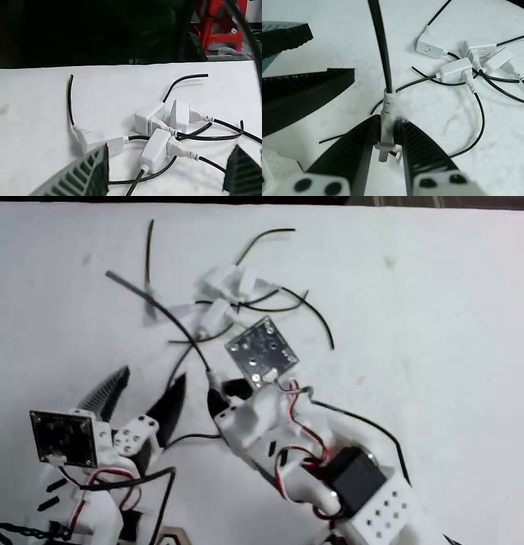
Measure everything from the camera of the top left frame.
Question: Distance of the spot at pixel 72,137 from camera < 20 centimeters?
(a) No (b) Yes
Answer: a

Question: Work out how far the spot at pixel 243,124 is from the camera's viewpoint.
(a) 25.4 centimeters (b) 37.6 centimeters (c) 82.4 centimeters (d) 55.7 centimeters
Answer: b

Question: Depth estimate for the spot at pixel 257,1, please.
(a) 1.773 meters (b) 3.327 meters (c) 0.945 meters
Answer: a

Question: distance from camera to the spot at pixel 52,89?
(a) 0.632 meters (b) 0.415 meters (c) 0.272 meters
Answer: b

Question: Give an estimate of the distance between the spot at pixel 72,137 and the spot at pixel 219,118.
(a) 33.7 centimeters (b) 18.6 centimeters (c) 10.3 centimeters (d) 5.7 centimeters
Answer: b

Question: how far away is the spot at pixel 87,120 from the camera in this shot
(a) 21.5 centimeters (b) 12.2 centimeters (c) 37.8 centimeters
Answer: c

